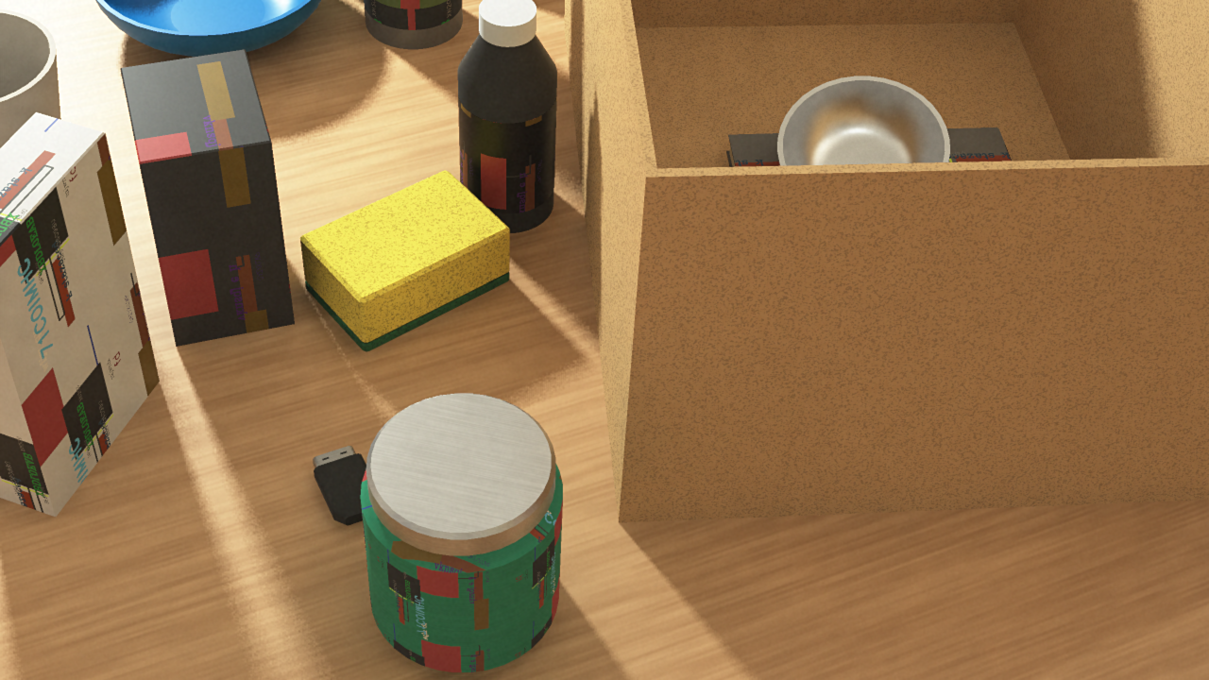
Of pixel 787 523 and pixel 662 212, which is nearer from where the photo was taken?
pixel 662 212

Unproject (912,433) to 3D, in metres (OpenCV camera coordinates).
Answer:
(0.143, 0.044, 0.792)

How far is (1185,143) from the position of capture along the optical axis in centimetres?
86.2

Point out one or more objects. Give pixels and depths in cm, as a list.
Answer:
- sponge [405,260]: 88.6 cm
- bottle [508,116]: 90.0 cm

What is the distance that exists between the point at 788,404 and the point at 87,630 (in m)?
0.332

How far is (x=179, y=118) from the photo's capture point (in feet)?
2.697

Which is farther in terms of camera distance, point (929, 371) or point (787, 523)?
point (787, 523)

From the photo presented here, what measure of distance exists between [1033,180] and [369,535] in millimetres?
310

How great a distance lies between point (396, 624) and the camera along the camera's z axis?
2.444 feet

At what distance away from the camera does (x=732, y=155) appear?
1.002 m

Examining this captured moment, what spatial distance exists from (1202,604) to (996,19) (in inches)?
18.00

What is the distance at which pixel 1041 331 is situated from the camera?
748 millimetres

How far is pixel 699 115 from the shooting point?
1.036 meters

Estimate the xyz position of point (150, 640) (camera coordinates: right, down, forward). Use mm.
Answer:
(-204, 135, 766)

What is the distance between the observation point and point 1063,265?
71.9 cm

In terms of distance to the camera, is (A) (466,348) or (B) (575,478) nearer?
(B) (575,478)

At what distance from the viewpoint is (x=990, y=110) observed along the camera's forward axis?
1.052 meters

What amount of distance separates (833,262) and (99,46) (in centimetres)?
56.4
